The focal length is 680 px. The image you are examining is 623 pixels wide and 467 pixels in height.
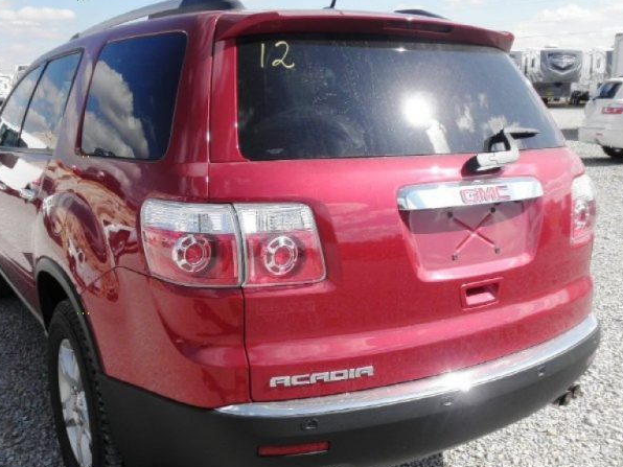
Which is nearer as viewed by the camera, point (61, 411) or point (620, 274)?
point (61, 411)

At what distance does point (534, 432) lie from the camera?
3310mm

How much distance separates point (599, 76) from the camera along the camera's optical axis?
3934 centimetres

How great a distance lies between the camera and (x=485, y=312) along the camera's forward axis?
2.31 meters

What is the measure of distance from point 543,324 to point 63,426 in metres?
1.98

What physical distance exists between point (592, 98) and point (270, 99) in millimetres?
14779

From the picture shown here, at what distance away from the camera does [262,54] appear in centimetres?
216

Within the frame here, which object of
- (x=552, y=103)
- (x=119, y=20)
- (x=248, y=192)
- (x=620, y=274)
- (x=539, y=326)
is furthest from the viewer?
(x=552, y=103)

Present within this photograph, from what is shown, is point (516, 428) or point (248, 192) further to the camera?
point (516, 428)

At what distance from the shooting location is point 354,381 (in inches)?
80.6

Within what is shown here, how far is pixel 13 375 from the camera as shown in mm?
3913

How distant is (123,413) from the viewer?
2.22 metres

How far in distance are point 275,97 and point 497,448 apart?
200 cm

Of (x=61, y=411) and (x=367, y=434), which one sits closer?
(x=367, y=434)

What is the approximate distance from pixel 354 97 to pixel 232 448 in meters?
1.16

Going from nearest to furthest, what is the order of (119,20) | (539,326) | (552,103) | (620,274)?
(539,326)
(119,20)
(620,274)
(552,103)

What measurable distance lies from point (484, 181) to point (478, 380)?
66 centimetres

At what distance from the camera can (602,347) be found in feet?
14.4

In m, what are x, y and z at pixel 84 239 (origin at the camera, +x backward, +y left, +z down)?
(-2.47, 0.83, 0.02)

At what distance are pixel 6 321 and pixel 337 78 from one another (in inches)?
143

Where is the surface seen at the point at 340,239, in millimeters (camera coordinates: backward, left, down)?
(-2027, -84, 19)

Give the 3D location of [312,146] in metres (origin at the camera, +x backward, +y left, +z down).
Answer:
(-2.11, 0.00, -0.26)

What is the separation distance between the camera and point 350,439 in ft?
6.63
